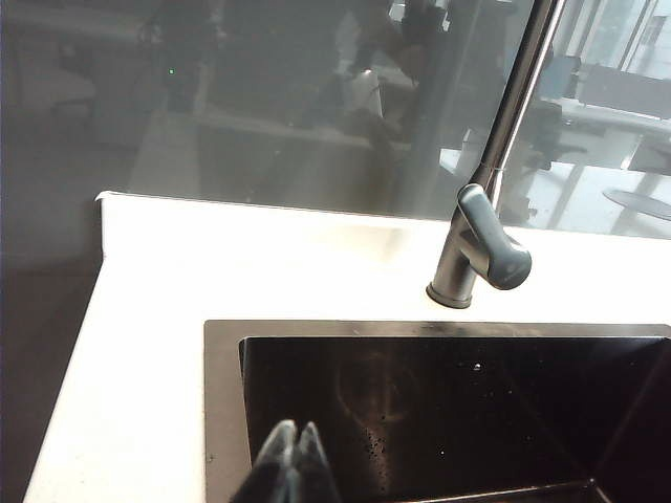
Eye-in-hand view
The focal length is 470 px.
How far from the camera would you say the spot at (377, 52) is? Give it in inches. 17.6 in.
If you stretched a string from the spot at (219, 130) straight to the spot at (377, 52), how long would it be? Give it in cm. 16.5 cm.
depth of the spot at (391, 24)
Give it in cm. 43.8 cm.
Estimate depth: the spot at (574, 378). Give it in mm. 483 mm.
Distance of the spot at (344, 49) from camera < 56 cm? Yes.
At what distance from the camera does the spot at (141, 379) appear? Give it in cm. 30.6 cm.
